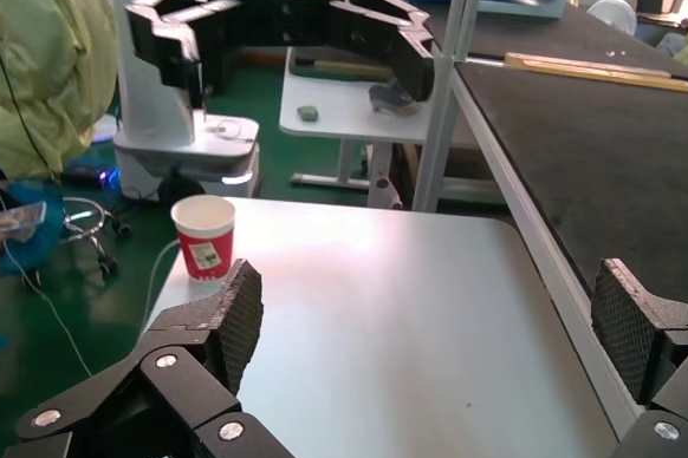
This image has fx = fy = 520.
> To pick up the red paper cup at pixel (202, 236), how wide is it across?
~0.072 metres
> what length is the red paper cup at pixel (202, 236)
~0.126 metres
> Give the depth of the red paper cup at pixel (202, 236) relative to the camera.
~0.702 metres
> Give me the direct distance from the white table at pixel (382, 345) to the red paper cup at pixel (202, 236).
~0.285 metres
